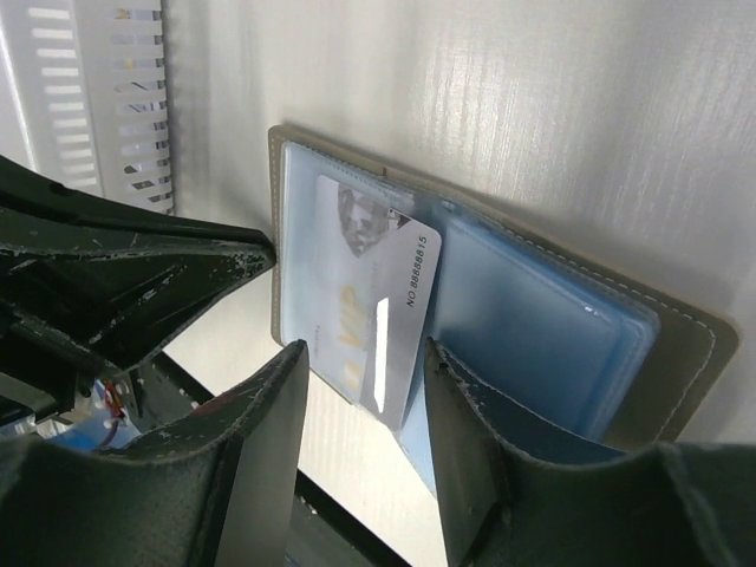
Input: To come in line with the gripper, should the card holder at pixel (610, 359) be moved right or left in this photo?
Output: Left.
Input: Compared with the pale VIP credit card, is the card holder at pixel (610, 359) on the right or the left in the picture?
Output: Right.
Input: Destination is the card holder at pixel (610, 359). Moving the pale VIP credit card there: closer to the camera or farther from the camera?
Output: Closer.
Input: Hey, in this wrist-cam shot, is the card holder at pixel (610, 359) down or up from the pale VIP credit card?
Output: Down.
